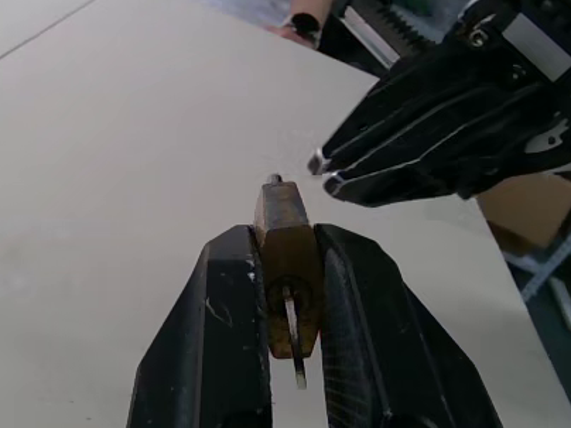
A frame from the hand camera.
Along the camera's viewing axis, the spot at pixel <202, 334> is 68 millimeters out.
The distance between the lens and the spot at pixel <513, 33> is 147 millimeters.
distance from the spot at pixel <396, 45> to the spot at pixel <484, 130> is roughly 38 millimeters
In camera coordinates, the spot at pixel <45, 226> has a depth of 255 millimeters.
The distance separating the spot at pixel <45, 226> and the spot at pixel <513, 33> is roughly 210 millimeters.
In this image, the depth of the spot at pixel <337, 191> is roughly 144 millimeters.
